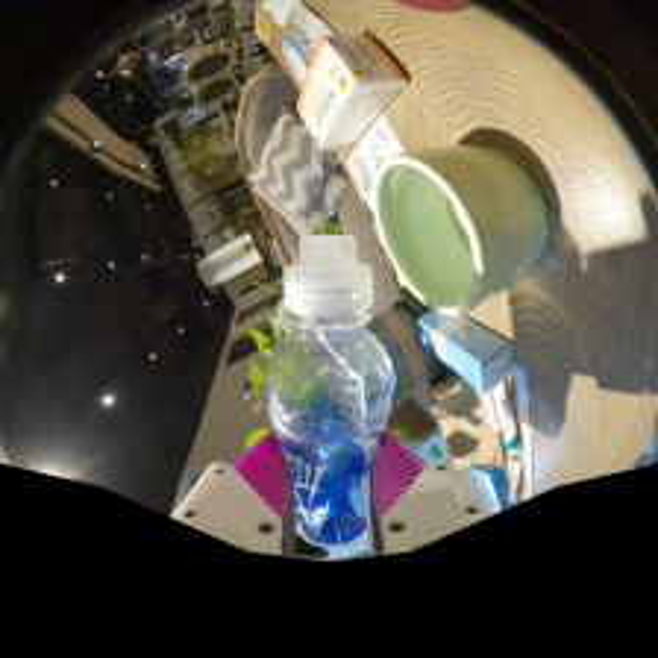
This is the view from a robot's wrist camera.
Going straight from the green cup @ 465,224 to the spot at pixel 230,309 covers 6.4 m.
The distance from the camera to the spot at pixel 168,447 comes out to 2.0 m.
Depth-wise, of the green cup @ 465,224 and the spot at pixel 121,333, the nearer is the green cup @ 465,224.
